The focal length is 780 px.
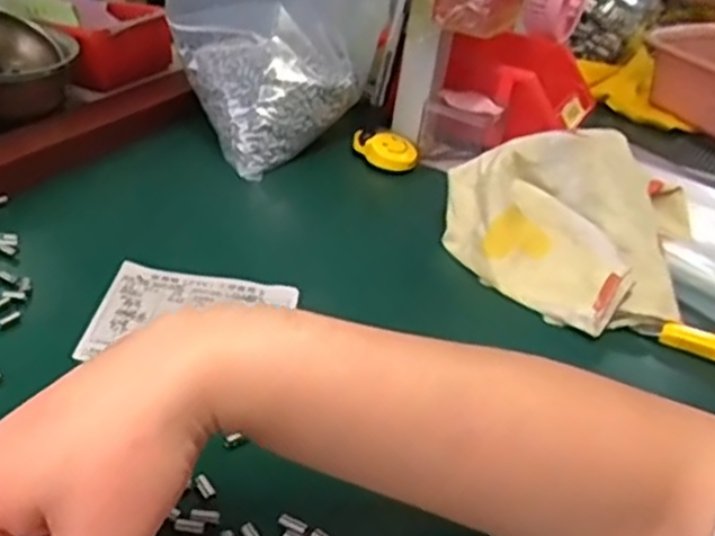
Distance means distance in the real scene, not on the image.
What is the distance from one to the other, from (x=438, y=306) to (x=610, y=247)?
152 mm

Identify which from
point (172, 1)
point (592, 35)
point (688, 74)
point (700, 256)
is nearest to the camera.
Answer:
point (700, 256)

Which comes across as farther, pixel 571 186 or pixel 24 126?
pixel 24 126

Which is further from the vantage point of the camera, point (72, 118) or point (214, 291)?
point (72, 118)

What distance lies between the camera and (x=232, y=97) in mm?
612

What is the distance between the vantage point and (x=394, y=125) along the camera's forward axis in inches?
26.90

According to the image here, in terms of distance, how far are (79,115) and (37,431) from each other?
1.494 feet

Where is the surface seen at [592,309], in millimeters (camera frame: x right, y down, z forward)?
(143, 25, 479)

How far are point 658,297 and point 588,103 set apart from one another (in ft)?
0.917

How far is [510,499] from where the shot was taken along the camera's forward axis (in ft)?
0.953

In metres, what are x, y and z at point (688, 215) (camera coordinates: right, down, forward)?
(0.242, -0.038, 0.576)

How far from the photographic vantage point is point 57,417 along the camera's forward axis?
0.770ft

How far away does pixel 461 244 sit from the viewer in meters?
0.536

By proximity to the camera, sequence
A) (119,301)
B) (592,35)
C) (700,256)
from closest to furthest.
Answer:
(119,301) < (700,256) < (592,35)

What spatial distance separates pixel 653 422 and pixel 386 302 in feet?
1.139

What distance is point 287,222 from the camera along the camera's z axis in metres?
0.642

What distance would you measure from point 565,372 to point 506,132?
1.273 feet

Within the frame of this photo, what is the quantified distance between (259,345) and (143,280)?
238 mm

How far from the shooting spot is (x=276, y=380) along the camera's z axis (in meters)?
0.252

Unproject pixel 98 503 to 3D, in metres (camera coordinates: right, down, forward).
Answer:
(-0.077, 0.071, 0.231)

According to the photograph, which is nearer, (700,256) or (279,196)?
(700,256)

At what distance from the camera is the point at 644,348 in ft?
1.570

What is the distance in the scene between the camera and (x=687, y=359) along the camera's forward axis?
47.1 cm
